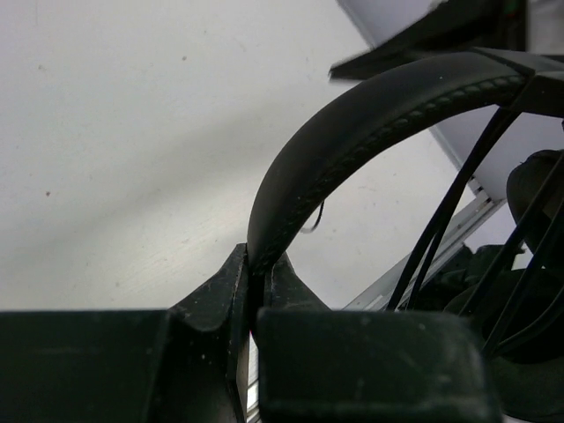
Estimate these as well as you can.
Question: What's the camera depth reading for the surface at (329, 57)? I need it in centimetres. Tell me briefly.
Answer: 68.2 cm.

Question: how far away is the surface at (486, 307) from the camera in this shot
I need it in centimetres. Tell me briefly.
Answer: 18.1 cm or so.

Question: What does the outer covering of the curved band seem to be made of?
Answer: Black leather or faux leather

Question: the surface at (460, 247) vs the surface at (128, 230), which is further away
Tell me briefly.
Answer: The surface at (460, 247).

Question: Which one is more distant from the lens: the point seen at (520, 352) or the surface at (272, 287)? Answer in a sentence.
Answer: The point seen at (520, 352) sits farther back.

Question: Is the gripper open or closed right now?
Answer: It looks closed, with its tips together at the curved black band.

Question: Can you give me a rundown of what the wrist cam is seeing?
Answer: A black, curved padded band with a stitched seam fills much of the right side, with the dark gripper at the bottom of the frame. Behind it is a pale, speckled flat surface with a metallic-looking edge running along the lower right. A blurry dark pointed shape shows near the top right.

